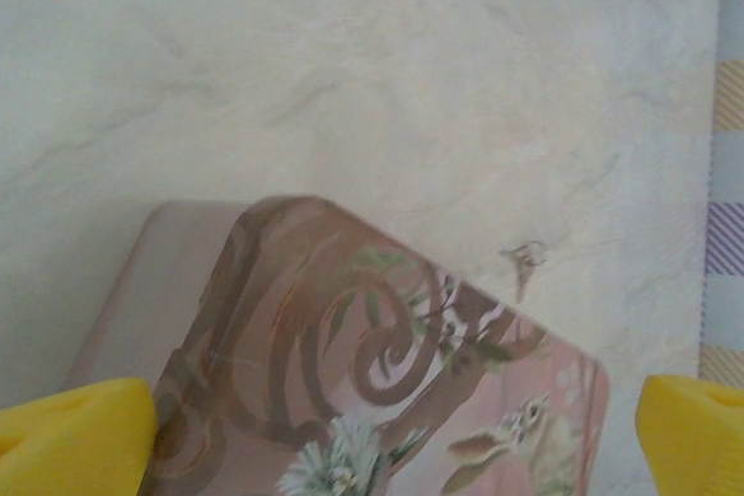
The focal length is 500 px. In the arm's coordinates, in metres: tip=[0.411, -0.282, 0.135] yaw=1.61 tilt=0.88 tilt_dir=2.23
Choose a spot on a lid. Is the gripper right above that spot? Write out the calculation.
Lid: at (374, 391)
Going straight down, the gripper lands at: (315, 373)
Offset right in the image ≈ 0.018 m
Offset up in the image ≈ -0.008 m
Image right, in the arm's axes = (cos(yaw), sin(yaw)) = (cos(1.61), sin(1.61)) = (-0.039, 0.999)
Image up, in the arm's axes = (-sin(yaw), cos(yaw)) = (-0.999, -0.039)
Move = offset right × image right + offset up × image up = 0.018 × (-0.039, 0.999) + (-0.008) × (-0.999, -0.039) = (0.007, 0.018) m
Goal = tip + move = (0.411, -0.282) + (0.007, 0.018) = (0.418, -0.264) m
Length of the move = √(0.007² + 0.018²) = 0.019 m
Lined up (within 0.02 m)? 0.019 < 0.02, so yes
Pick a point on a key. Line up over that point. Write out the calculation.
Key: at (525, 262)
Going straight down, the gripper lands at: (315, 373)
Offset right in the image ≈ 0.218 m
Offset up in the image ≈ 0.005 m
Image right, in the arm's axes = (cos(yaw), sin(yaw)) = (cos(1.61), sin(1.61)) = (-0.039, 0.999)
Image up, in the arm's axes = (-sin(yaw), cos(yaw)) = (-0.999, -0.039)
Move = offset right × image right + offset up × image up = 0.218 × (-0.039, 0.999) + 0.005 × (-0.999, -0.039) = (-0.013, 0.218) m
Goal = tip + move = (0.411, -0.282) + (-0.013, 0.218) = (0.398, -0.064) m
Length of the move = √((-0.013)² + 0.218²) = 0.218 m
Lined up already (within 0.02 m)? 0.218 ≥ 0.02, so no
